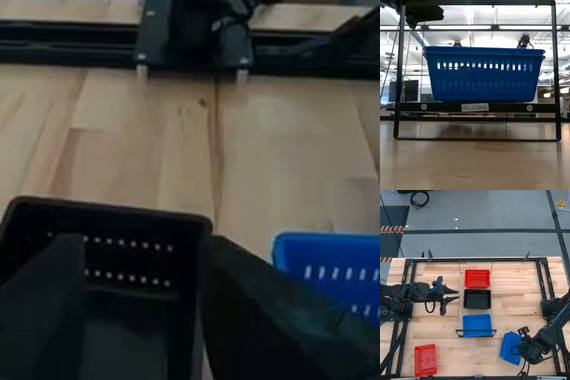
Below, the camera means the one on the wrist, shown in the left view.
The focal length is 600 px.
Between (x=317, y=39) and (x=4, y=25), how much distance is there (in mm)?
367

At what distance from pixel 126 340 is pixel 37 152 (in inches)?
9.95

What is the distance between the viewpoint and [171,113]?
60.8 cm

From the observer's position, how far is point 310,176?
548 mm

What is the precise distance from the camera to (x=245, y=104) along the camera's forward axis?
628mm

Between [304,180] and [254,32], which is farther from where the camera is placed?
[254,32]

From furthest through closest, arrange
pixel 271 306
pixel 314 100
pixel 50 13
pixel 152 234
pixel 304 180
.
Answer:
1. pixel 50 13
2. pixel 314 100
3. pixel 304 180
4. pixel 152 234
5. pixel 271 306

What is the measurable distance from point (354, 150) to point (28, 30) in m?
0.399

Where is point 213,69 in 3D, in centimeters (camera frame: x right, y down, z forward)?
(2.4, -12.9, 65.1)

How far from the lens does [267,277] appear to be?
0.089 m

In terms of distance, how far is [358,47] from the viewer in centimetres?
65.8

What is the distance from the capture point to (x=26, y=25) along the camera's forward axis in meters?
0.707

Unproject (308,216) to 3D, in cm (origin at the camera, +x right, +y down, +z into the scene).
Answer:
(9.4, 2.1, 51.0)

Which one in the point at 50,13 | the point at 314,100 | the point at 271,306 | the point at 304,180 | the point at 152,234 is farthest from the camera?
the point at 50,13

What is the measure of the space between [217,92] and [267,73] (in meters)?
0.067

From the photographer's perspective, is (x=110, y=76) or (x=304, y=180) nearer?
(x=304, y=180)

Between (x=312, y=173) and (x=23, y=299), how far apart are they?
49.3 cm

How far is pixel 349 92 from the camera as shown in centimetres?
65.7

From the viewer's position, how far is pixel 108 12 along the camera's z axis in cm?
76.2

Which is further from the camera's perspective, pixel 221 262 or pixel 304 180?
pixel 304 180

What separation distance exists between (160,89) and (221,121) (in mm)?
83

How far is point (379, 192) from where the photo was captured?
0.539 meters

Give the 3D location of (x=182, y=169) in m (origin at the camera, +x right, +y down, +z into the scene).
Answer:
(-0.008, -0.019, 0.543)
